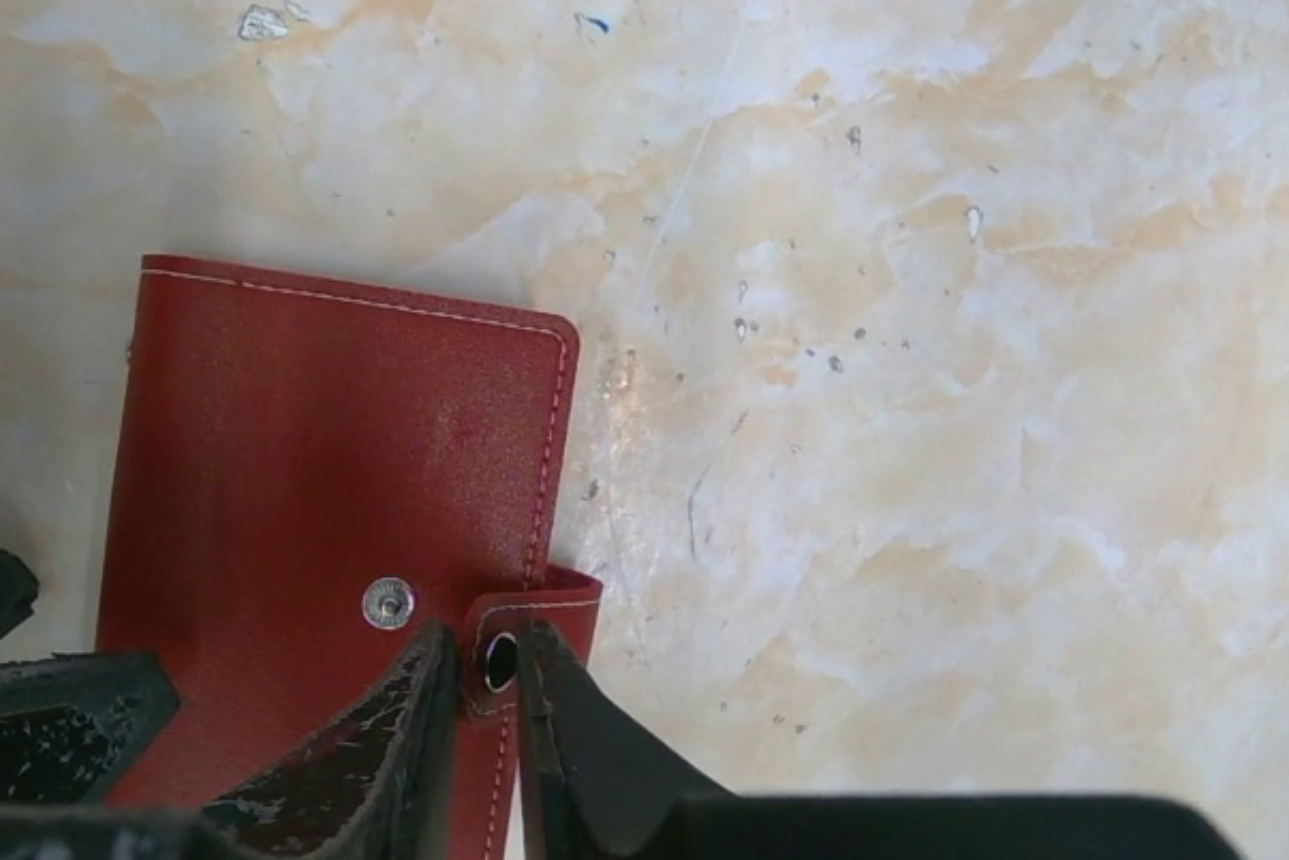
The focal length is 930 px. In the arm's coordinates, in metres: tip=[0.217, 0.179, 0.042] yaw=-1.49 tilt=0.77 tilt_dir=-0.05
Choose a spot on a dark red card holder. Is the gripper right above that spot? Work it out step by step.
Dark red card holder: at (345, 409)
Spot straight below the gripper: (484, 623)
Offset right in the image: about -0.023 m
Offset up in the image: about 0.036 m
Image right, in the arm's axes = (cos(yaw), sin(yaw)) = (cos(-1.49), sin(-1.49)) = (0.081, -0.997)
Image up, in the arm's axes = (-sin(yaw), cos(yaw)) = (0.997, 0.081)
Move = offset right * image right + offset up * image up = -0.023 * (0.081, -0.997) + 0.036 * (0.997, 0.081) = (0.034, 0.026) m
Target = tip + move = (0.217, 0.179) + (0.034, 0.026) = (0.251, 0.205) m
Distance to move = sqrt(0.034^2 + 0.026^2) = 0.043 m
Lined up (within 0.02 m)? 0.043 >= 0.02, so no
